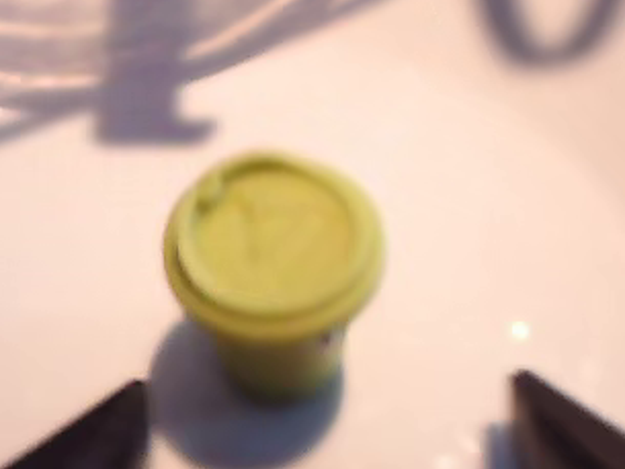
What's the distance from my viewpoint to the surface at (349, 402)?
[A] 0.068 m
[B] 0.031 m
[C] 0.148 m
[D] 0.322 m

C

Who's farther from the camera here, the surface at (544, 414) or the surface at (466, 7)?
[A] the surface at (544, 414)
[B] the surface at (466, 7)

B

For my depth test, please say which of the surface at (472, 87) and the surface at (134, 414) is the farther object.
[A] the surface at (472, 87)
[B] the surface at (134, 414)

A

What is the distance between the surface at (544, 414) and the surface at (466, 7), measured point to point?
[A] 0.099 m
[B] 0.142 m

A

